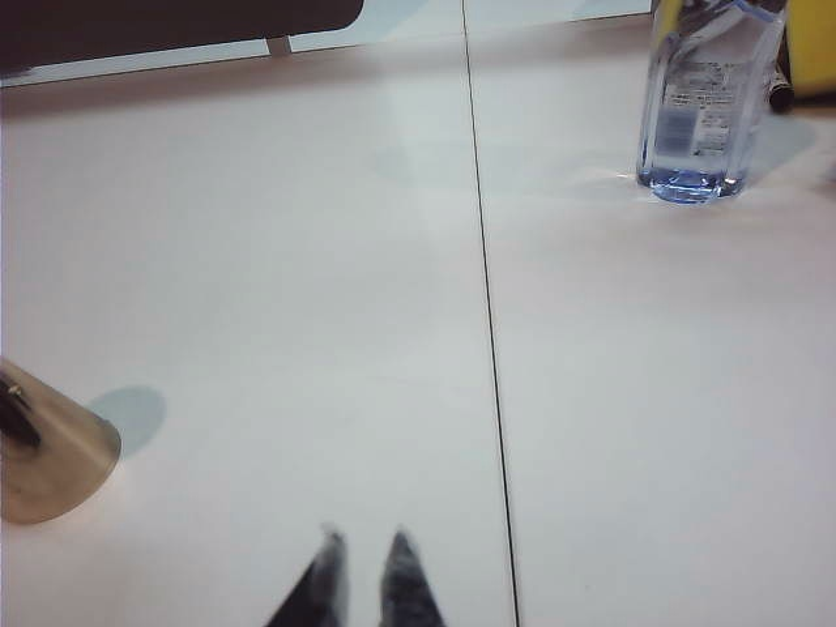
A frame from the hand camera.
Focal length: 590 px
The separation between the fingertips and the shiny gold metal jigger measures 19.3 cm.
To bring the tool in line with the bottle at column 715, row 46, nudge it right.
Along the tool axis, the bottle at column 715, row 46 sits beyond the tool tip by 26.1 cm.
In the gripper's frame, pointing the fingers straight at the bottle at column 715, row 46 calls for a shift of 14.7 cm to the right and 3.9 cm up.
